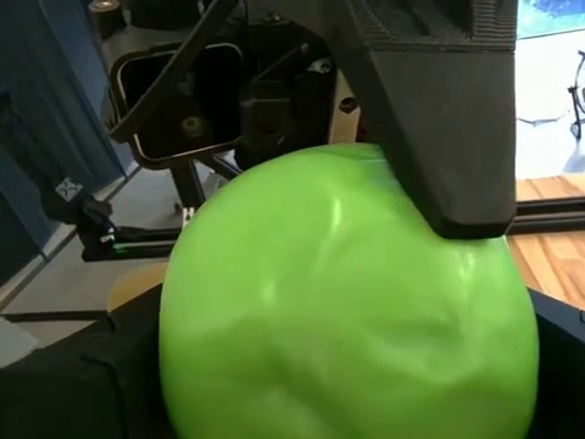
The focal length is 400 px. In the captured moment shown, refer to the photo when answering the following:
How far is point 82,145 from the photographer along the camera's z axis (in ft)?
9.933

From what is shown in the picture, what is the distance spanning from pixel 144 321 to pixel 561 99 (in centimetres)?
390.6

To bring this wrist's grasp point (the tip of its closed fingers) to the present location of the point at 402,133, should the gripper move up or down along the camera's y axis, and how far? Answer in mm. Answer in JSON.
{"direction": "up", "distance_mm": 30}

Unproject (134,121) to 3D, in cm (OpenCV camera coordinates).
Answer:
(-5.4, -3.3, 13.6)

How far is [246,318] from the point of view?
2.51 inches

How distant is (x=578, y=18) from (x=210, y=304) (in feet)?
16.303

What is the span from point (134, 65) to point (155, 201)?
3.007m

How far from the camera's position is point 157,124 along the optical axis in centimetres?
14.3

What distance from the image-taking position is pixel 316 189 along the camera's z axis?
6.8 cm

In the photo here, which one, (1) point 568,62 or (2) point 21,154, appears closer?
(2) point 21,154

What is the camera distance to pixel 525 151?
2656 mm

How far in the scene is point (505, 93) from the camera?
0.201 feet

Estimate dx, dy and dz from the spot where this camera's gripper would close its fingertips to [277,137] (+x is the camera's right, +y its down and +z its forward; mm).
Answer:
(-19, -46, 29)

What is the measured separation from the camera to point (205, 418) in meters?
0.064

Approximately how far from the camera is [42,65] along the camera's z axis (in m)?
2.711

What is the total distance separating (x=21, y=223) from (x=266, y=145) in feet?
9.568

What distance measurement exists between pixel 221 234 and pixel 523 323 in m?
0.053

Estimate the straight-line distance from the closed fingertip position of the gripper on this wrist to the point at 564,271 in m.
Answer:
0.598

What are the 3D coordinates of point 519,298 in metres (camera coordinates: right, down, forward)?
(0.037, 0.013, 0.063)

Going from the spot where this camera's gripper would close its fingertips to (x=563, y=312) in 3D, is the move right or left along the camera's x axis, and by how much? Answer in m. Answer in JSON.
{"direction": "right", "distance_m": 0.039}

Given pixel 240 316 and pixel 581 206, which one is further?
pixel 581 206

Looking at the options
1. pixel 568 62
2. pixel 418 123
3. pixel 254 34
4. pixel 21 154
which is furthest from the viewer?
pixel 568 62

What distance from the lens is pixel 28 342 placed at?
0.732 m

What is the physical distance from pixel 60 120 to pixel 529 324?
333.8cm

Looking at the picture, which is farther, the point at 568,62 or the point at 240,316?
the point at 568,62

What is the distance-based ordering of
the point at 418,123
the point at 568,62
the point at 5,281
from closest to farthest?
the point at 418,123 → the point at 5,281 → the point at 568,62

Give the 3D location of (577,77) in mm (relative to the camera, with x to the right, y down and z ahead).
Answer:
(1986, -990, 2676)
